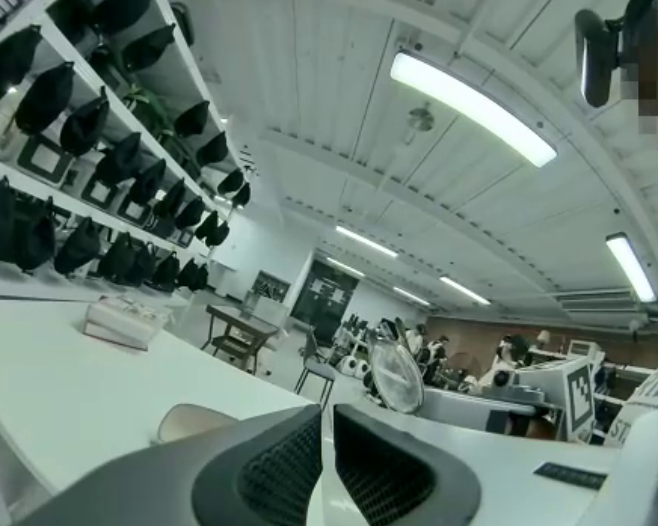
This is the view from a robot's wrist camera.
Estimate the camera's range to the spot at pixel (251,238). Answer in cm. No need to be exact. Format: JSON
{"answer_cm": 414}

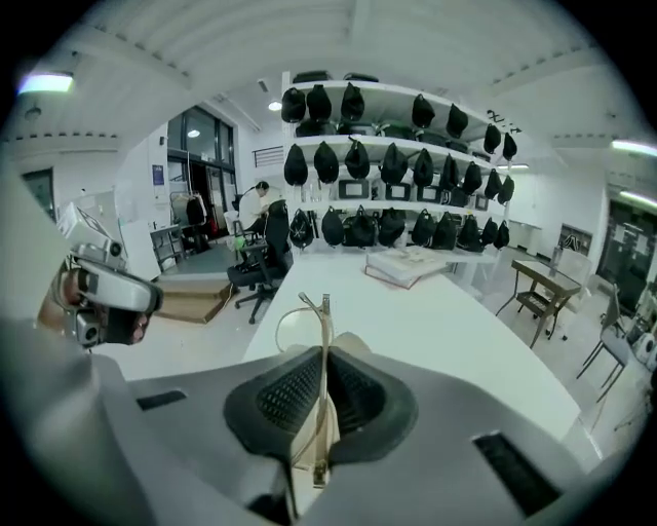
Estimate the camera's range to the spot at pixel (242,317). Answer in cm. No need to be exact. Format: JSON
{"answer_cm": 144}

